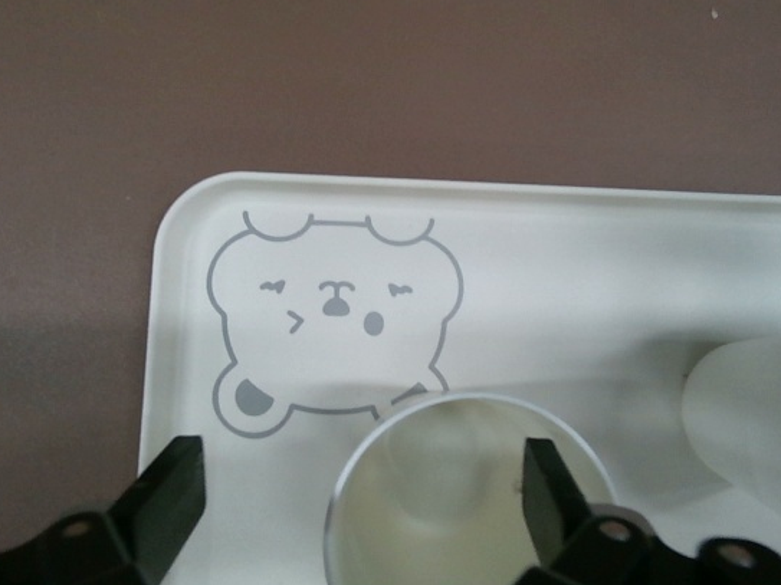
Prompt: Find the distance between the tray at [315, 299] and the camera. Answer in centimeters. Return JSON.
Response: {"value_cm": 23}

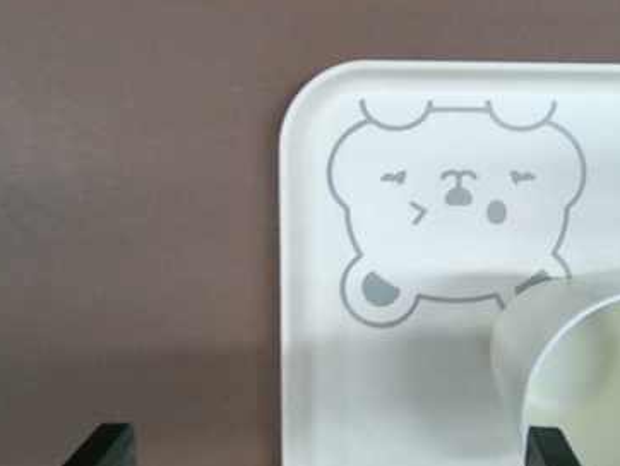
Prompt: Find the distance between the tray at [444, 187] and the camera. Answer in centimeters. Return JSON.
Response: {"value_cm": 26}

